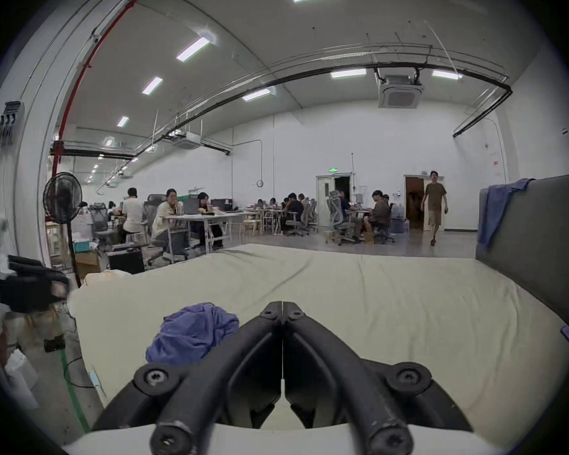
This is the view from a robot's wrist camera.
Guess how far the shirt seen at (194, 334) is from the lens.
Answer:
About 0.35 metres from the camera.
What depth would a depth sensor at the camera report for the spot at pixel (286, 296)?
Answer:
Close to 0.68 metres.
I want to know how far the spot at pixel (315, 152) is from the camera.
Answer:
The depth is 7.09 metres.
